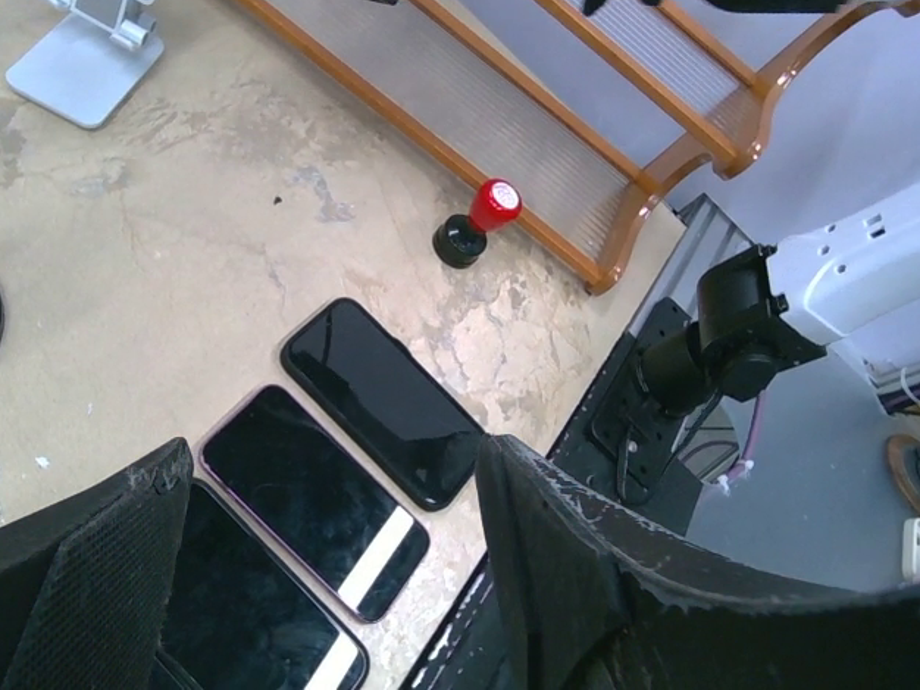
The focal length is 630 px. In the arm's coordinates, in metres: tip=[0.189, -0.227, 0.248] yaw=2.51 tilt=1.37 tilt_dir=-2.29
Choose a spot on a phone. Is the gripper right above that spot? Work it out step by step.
Phone: at (272, 455)
Spot straight below the gripper: (191, 592)
Gap right in the image ≈ 0.036 m
Gap up in the image ≈ 0.078 m
Image right, in the arm's axes = (cos(yaw), sin(yaw)) = (cos(2.51), sin(2.51)) = (-0.807, 0.590)
Image up, in the arm's axes = (-sin(yaw), cos(yaw)) = (-0.590, -0.807)
Move = gap right × image right + gap up × image up = 0.036 × (-0.807, 0.590) + 0.078 × (-0.590, -0.807) = (-0.075, -0.042) m
Goal = tip + move = (0.189, -0.227) + (-0.075, -0.042) = (0.114, -0.269) m
Distance to move = √((-0.075)² + (-0.042)²) = 0.086 m
Lined up (within 0.02 m)? 0.086 ≥ 0.02, so no
